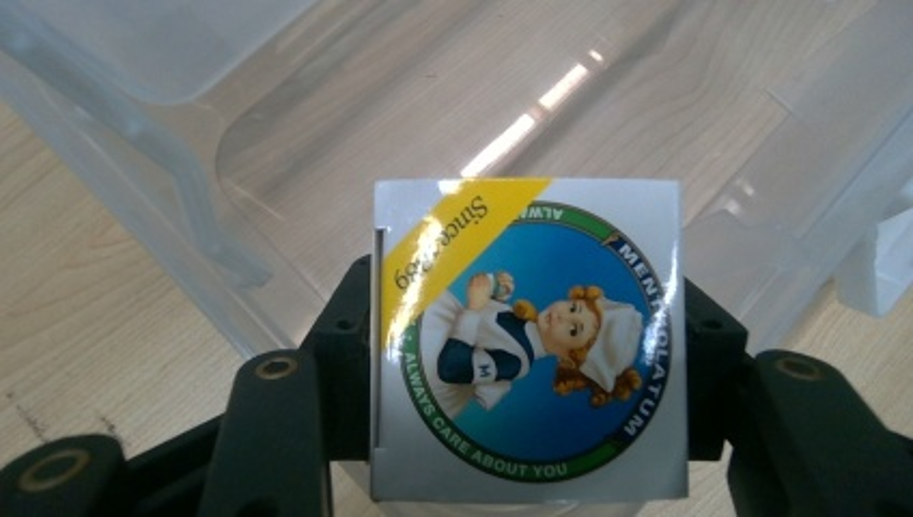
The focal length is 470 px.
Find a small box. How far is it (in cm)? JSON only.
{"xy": [528, 371], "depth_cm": 6.9}
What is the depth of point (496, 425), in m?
0.069
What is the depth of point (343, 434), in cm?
7.6
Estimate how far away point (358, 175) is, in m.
0.200
